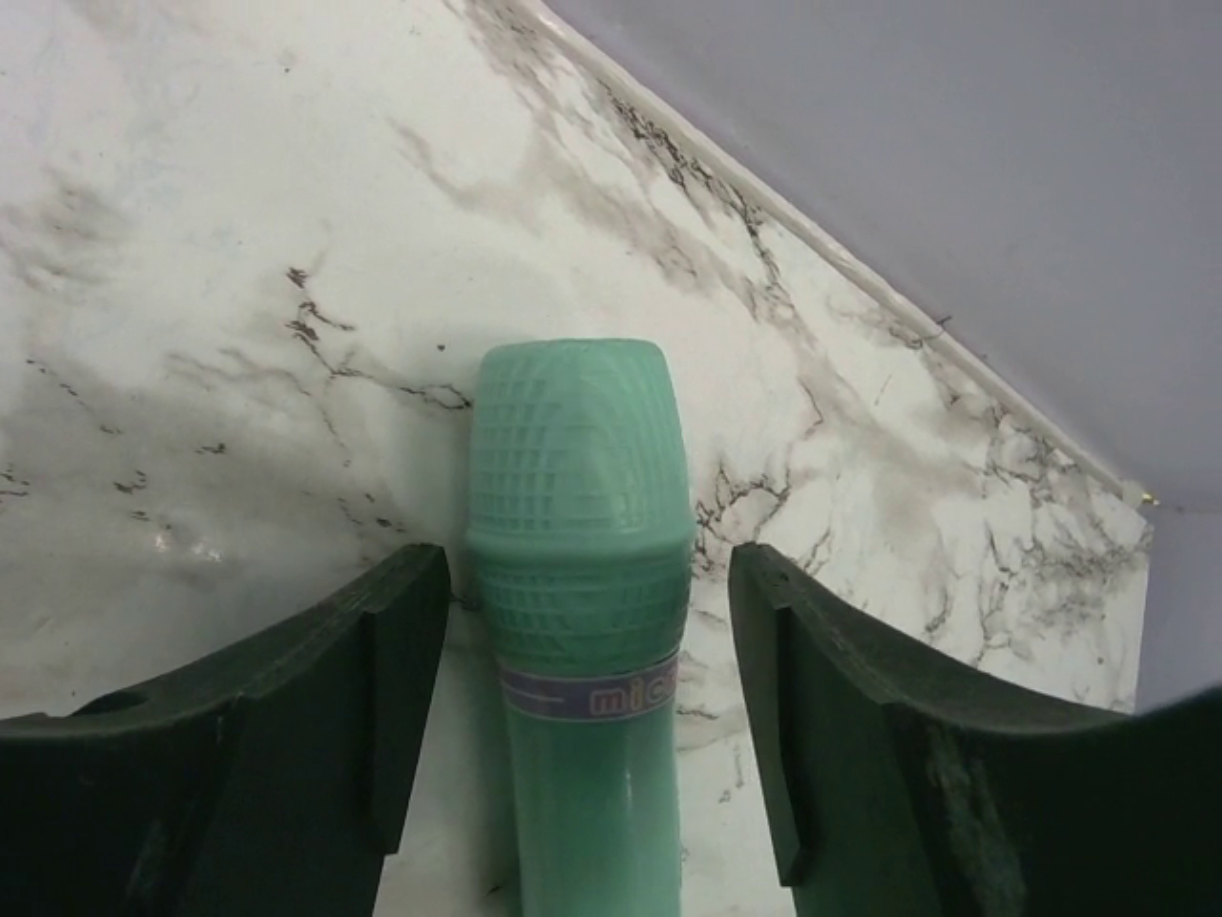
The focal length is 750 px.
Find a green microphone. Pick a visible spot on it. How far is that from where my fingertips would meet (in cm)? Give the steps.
Where the fingertips would meet: at (585, 562), depth ≈ 14.9 cm
Green microphone: at (583, 524), depth ≈ 12.6 cm
Ahead = object depth - fingertip depth = 12.6 - 14.9 = -2.3 cm
Right of the fingertips ≈ 0.1 cm
Down from the fingertips ≈ -0.9 cm
Straight-line distance = sqrt(ahead^2 + right^2 + down^2) = sqrt((-2.3)^2 + 0.1^2 + (-0.9)^2) = 2.5 cm
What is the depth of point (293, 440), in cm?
14.0
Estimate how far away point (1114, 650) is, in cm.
38.6
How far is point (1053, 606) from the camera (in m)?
0.341
